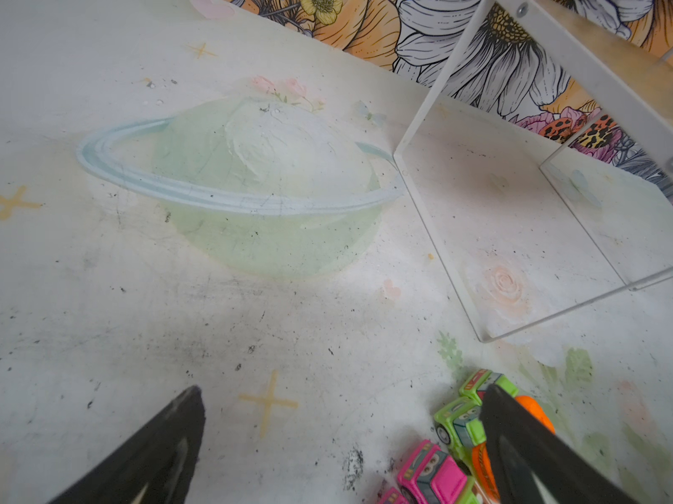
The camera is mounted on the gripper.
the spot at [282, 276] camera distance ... 20.5 cm
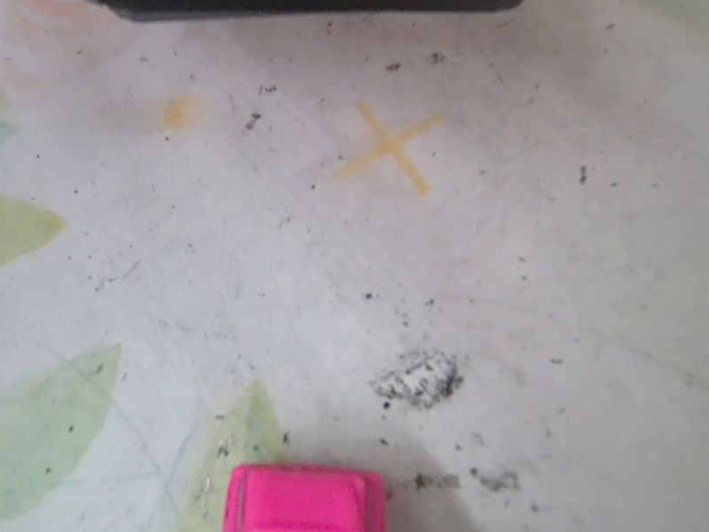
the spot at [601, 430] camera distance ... 12.0 cm
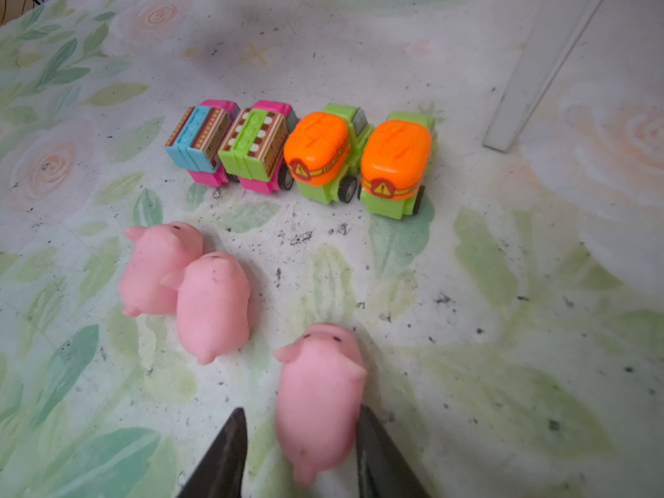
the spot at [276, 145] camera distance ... 13.7 cm
